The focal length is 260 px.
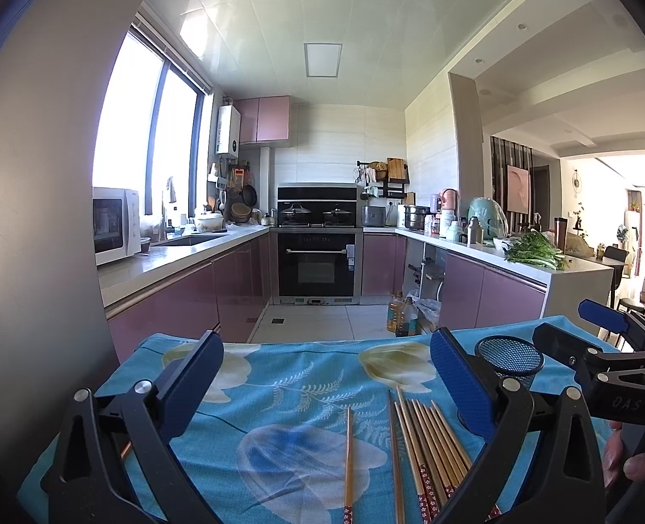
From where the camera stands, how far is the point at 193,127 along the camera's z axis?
1.972m

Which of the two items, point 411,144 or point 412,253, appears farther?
point 411,144

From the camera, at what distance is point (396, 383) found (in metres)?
0.326

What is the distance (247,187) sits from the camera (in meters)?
2.751

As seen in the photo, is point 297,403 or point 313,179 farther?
point 313,179

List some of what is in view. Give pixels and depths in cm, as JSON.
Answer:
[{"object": "blue flowered cloth", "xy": [281, 406], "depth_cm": 27.7}]

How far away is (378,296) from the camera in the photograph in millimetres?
2564

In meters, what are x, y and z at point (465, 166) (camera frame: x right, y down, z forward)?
(1.103, -0.731, 1.674)

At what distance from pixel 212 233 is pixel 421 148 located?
7.077 feet

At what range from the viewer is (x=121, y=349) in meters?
0.438

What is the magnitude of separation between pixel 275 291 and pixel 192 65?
2.272m

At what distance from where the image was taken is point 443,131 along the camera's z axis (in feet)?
6.023

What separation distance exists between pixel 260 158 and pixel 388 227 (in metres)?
1.642

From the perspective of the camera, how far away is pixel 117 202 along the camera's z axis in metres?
0.633

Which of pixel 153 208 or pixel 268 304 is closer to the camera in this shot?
pixel 153 208

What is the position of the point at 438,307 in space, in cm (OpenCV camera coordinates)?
(76.3, 30.4, 157.2)

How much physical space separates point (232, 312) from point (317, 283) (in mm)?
1240

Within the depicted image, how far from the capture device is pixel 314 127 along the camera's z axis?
2735 millimetres
